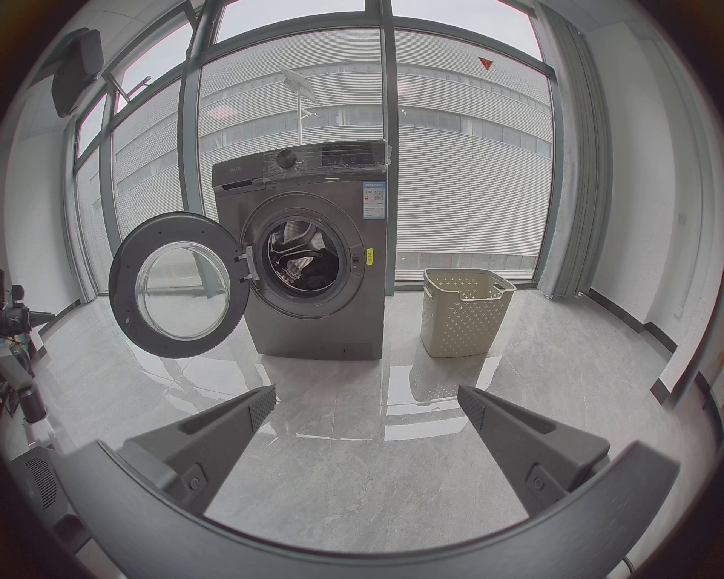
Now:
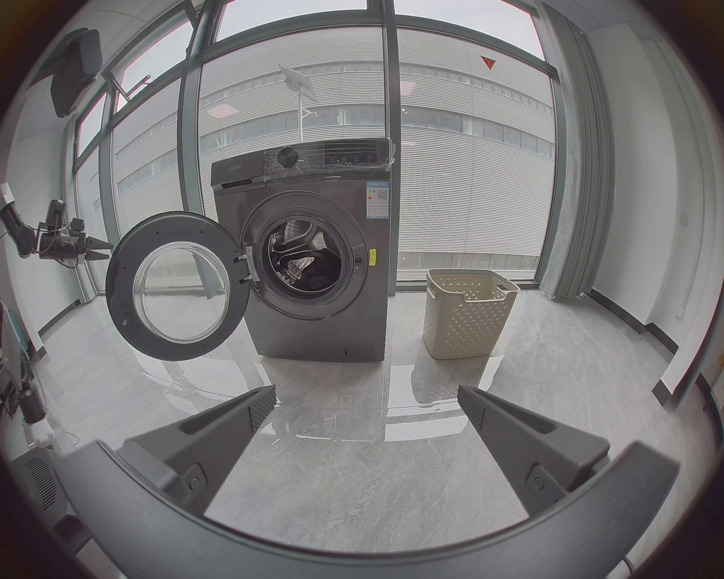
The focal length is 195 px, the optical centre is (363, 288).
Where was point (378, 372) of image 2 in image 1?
[376, 370]
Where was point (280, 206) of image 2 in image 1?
[279, 206]
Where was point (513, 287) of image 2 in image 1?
[509, 286]
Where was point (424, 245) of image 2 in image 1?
[422, 245]
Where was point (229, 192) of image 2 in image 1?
[229, 193]
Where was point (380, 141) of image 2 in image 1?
[376, 143]
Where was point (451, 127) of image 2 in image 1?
[450, 128]
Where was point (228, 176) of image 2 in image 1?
[228, 177]
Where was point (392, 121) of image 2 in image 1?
[390, 123]
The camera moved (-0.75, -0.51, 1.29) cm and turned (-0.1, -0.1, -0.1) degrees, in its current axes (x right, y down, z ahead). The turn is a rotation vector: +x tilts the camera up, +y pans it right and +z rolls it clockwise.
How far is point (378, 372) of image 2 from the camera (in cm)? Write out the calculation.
In image 1: (376, 370)
Lens distortion: small
Without the rotation = (376, 370) rotated by (0.1, 0.1, 0.1) degrees = (376, 370)
Disparity in x = 376 − 378 = -2 px, too small to triangulate
Estimated depth ≈ 78.5 cm
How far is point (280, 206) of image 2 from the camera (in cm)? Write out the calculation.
In image 1: (279, 206)
Lens distortion: too large to triangulate
Estimated depth ≈ 54.9 cm
